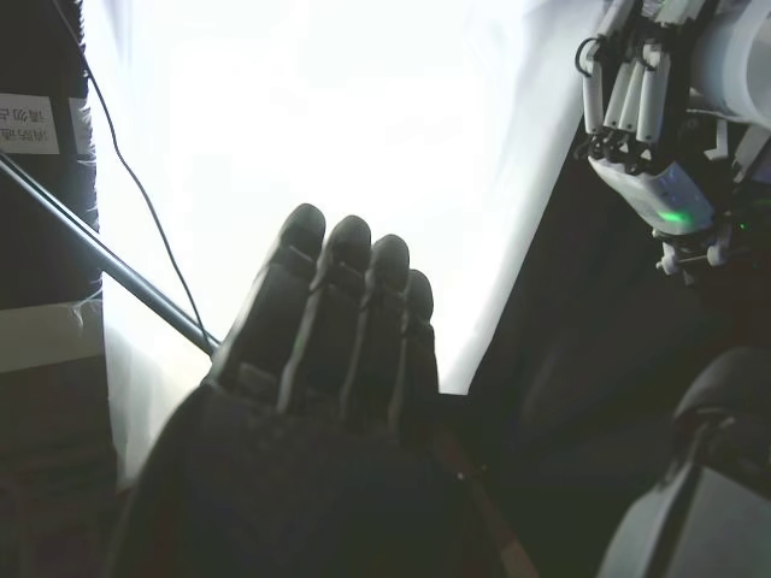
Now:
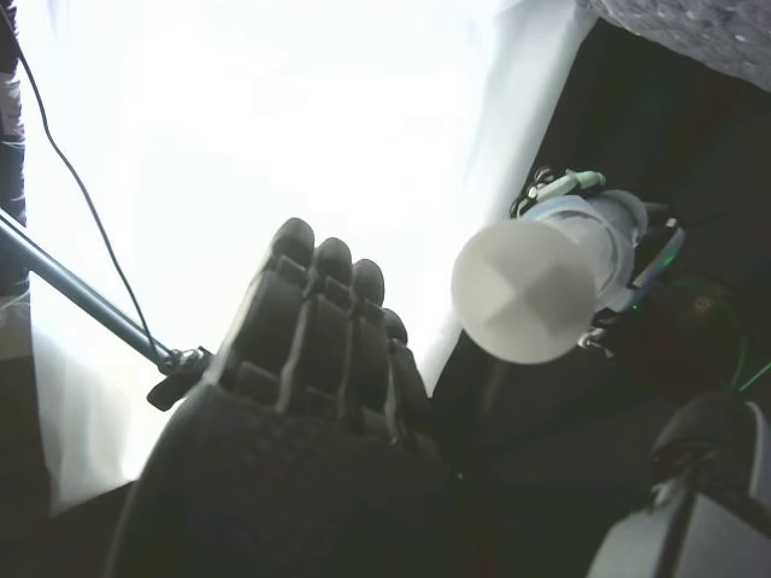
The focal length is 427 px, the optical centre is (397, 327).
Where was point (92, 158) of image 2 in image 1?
[153, 171]
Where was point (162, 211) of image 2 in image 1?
[212, 215]
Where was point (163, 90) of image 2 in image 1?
[212, 108]
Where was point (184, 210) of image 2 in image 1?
[232, 214]
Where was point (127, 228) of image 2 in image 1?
[182, 232]
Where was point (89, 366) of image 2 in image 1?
[150, 356]
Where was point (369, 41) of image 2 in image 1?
[398, 50]
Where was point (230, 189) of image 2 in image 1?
[273, 194]
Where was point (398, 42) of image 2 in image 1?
[426, 49]
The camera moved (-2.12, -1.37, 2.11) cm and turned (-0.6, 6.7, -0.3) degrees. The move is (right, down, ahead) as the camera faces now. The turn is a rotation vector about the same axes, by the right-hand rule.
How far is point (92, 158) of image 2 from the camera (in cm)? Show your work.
Same point in image 1: (153, 171)
Lens distortion: too large to triangulate
Estimated depth ≈ 37.9 cm
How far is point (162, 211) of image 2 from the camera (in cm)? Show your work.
Same point in image 1: (212, 215)
Lens distortion: too large to triangulate
Estimated depth ≈ 43.5 cm
